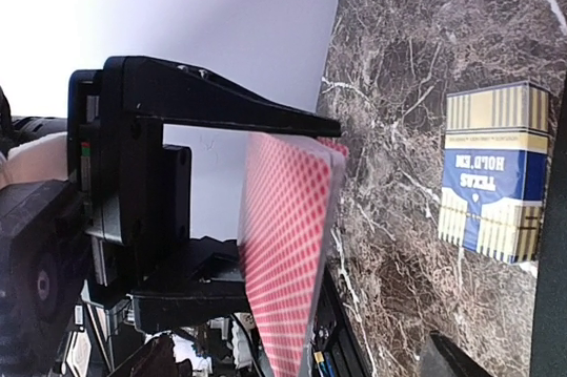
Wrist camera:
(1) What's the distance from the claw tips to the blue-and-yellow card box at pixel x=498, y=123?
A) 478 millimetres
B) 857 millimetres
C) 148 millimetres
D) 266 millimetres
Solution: C) 148 millimetres
